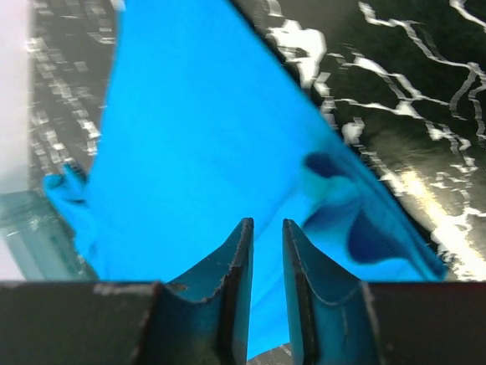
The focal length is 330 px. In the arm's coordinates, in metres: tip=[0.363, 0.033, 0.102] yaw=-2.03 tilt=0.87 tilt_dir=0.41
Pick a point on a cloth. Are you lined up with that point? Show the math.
Cloth: pixel (214, 141)
Spot straight below the gripper: (345, 185)
Error right in the image ≈ -0.129 m
Error up in the image ≈ 0.009 m
Image right, in the arm's axes = (cos(yaw), sin(yaw)) = (cos(-2.03), sin(-2.03)) = (-0.443, -0.896)
Image up, in the arm's axes = (-sin(yaw), cos(yaw)) = (0.896, -0.443)
Move = error right × image right + error up × image up = -0.129 × (-0.443, -0.896) + 0.009 × (0.896, -0.443) = (0.065, 0.112) m
New position = tip + move = (0.363, 0.033) + (0.065, 0.112) = (0.428, 0.145) m
Length of the move = √(0.065² + 0.112²) = 0.129 m
Lined up (within 0.02 m)? 0.129 ≥ 0.02, so no
